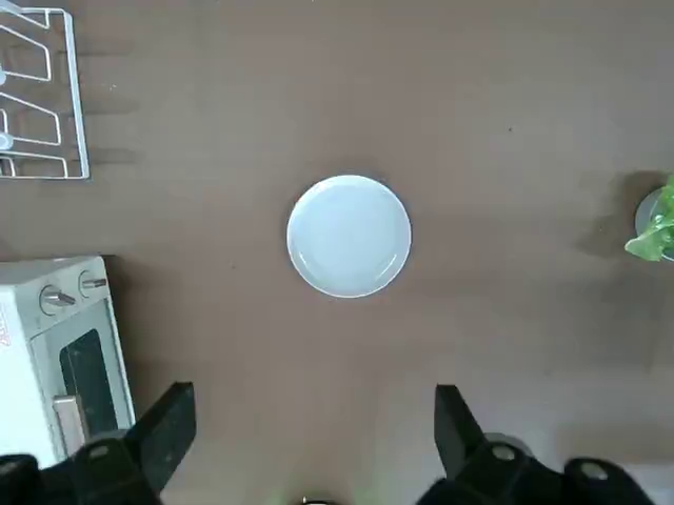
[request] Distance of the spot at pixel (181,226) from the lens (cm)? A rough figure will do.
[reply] 62 centimetres
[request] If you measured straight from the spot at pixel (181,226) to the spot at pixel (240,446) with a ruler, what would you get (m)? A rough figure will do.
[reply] 0.39 metres
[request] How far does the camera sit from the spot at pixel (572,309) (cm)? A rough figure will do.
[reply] 65 centimetres
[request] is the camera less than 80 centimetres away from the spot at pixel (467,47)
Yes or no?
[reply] Yes
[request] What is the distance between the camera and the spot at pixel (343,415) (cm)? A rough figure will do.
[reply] 69 centimetres
